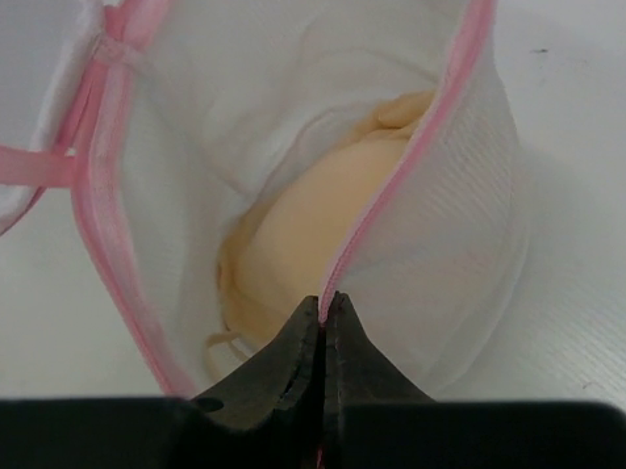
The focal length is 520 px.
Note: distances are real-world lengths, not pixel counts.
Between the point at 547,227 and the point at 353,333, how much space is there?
183 mm

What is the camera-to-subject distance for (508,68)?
274 millimetres

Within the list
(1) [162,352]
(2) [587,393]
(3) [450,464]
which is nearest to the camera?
(3) [450,464]

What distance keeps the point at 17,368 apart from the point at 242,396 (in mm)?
322

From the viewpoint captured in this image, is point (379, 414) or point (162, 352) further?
point (162, 352)

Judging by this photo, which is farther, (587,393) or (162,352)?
(587,393)

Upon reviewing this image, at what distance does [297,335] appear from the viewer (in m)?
0.109

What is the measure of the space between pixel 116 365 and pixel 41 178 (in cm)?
17.1

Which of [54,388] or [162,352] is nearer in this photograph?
[162,352]

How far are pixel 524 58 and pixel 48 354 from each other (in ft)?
1.094

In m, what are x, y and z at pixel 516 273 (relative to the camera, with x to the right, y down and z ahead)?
(0.101, 0.020, 0.251)

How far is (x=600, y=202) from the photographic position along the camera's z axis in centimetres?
24.9

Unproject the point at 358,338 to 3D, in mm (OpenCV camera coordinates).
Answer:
(10, 22, 108)

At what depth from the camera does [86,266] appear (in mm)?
337

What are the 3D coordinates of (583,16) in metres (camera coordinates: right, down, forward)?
(0.144, -0.116, 0.266)

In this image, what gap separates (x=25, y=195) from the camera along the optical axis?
0.186m

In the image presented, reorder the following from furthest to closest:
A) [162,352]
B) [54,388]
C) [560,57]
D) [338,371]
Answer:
[54,388], [560,57], [162,352], [338,371]

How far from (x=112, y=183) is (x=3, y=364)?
0.737 feet

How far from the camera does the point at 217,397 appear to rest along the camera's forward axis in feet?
0.256

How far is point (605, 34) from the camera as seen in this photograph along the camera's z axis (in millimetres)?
261

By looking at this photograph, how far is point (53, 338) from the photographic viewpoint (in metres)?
0.336

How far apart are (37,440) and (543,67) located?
292 mm

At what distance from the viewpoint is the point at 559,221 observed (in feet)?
0.832
